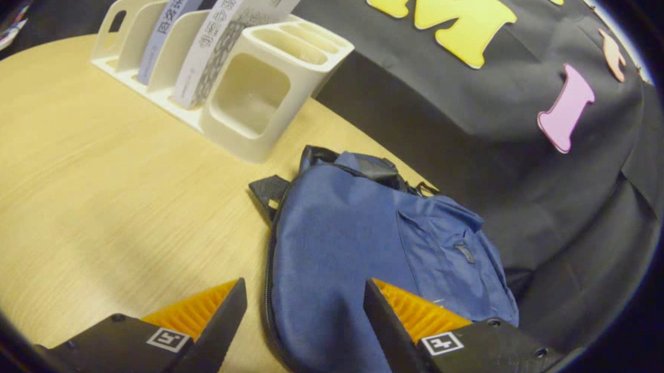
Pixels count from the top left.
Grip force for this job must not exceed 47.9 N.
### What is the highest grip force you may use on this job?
You may use a grip force of up to 47.9 N.

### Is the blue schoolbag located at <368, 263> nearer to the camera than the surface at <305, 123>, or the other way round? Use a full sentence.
Weighing the surface at <305, 123> against the blue schoolbag located at <368, 263> for camera distance, the nearer is the blue schoolbag located at <368, 263>.

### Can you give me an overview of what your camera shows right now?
A blue backpack lies on a light wooden table in front of your gripper. Behind it is a white plastic organizer holding books, and black material with colorful letter cutouts is off to the right.

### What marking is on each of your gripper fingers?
A black-and-white square tag

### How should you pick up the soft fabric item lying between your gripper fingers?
Pinch a fold of the fabric or a strap firmly and lift slowly so it doesn't slip.

